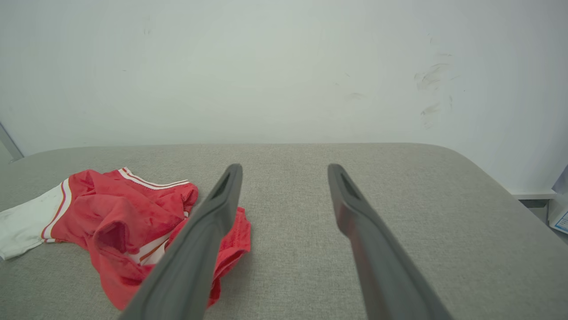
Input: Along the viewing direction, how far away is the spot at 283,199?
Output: It's 12.5 in away.
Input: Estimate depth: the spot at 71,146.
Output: 29.7 in from the camera.
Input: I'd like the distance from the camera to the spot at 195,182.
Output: 14.3 in.
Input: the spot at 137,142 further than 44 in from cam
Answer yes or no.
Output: no
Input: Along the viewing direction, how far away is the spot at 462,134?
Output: I'd estimate 23.9 in.
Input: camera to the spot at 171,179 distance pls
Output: Its depth is about 14.8 in.
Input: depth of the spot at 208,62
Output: I'd say 22.6 in.
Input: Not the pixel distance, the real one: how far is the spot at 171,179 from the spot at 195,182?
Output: Estimated: 1.9 in.
